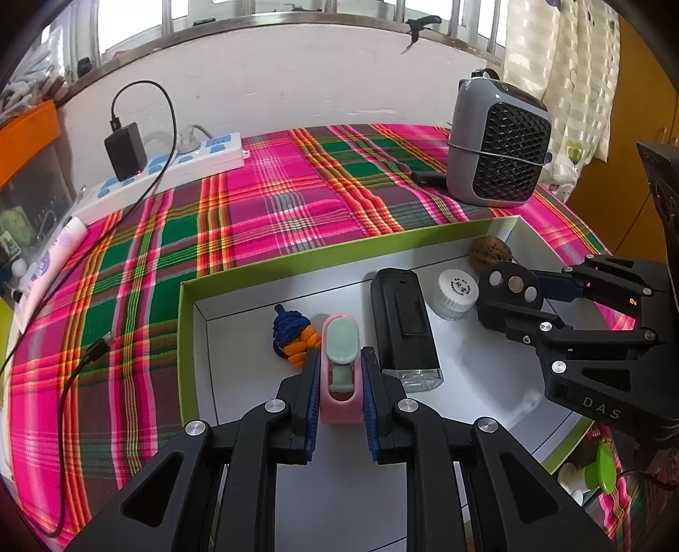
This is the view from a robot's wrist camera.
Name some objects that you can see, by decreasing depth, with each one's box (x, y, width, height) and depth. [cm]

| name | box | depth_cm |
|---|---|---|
| gray portable heater | [412, 69, 140, 138] | 16.9 |
| white bottle cap | [430, 269, 49, 51] | 13.8 |
| black plastic device | [370, 268, 70, 103] | 11.8 |

